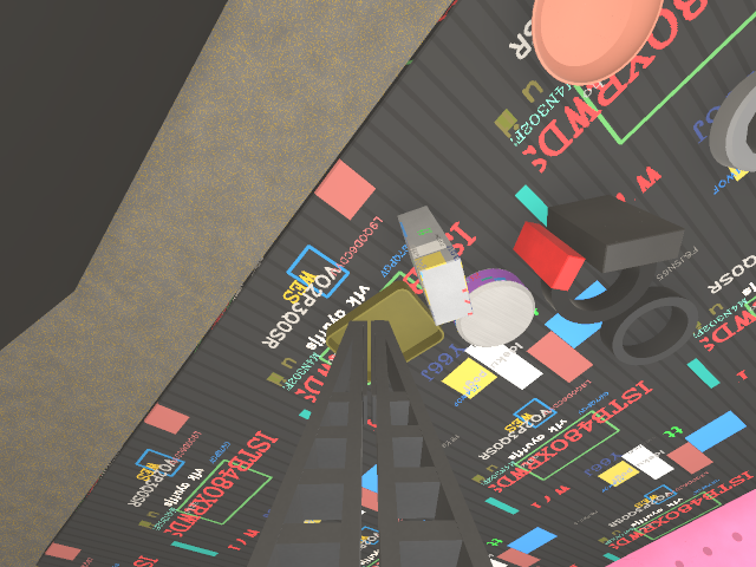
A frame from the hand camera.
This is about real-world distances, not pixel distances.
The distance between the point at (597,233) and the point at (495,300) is 111 millimeters.
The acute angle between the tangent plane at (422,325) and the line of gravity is 90°.
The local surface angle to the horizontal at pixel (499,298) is 0°.
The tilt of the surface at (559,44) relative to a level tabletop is 0°.
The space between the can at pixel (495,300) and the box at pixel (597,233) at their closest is 54 millimeters.
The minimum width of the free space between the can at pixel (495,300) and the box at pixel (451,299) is 45 millimeters.
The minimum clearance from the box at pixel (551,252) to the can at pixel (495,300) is 23 millimeters.
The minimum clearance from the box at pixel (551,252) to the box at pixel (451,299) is 79 millimeters.
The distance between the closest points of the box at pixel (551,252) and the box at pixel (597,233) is 7 millimeters.
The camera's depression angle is 60°.
